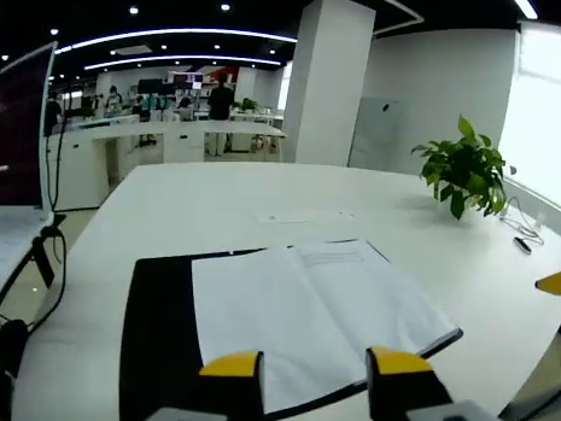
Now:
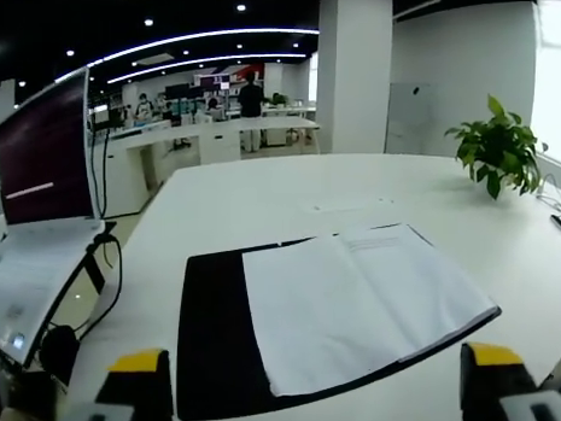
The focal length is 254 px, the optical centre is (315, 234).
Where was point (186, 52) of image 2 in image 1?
[164, 47]
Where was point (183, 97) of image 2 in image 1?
[155, 92]
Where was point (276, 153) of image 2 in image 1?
[239, 159]
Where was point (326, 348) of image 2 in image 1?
[275, 367]
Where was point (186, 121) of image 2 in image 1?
[154, 117]
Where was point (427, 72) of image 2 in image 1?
[399, 90]
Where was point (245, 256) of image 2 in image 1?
[195, 263]
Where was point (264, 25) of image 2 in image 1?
[245, 28]
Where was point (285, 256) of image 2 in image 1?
[236, 266]
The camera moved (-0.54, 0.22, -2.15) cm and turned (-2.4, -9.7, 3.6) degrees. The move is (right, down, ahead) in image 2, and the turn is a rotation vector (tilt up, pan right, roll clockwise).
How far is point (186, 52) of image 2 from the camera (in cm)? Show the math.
Same point in image 1: (164, 47)
Lens distortion: too large to triangulate
Depth by eye ~ 456.8 cm
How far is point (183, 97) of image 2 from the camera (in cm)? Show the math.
Same point in image 1: (155, 92)
Lens distortion: too large to triangulate
Depth by eye ~ 437.2 cm
